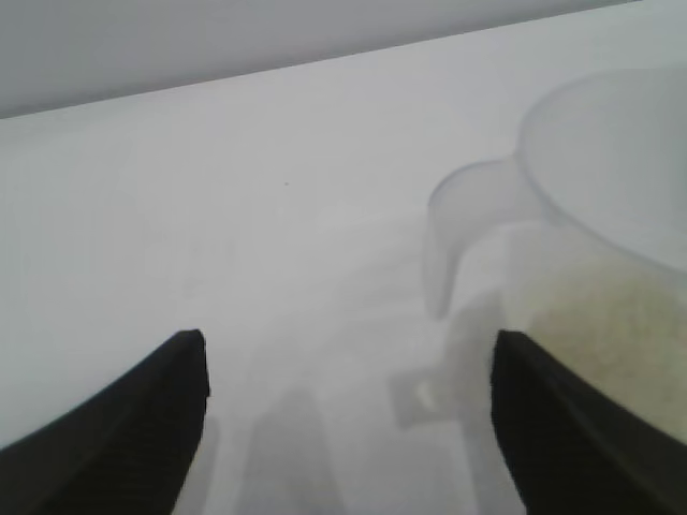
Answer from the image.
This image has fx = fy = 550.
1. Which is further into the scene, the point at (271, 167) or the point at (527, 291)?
The point at (271, 167).
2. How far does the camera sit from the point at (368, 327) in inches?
7.9 inches.
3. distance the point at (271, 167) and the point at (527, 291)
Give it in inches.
5.1 inches.
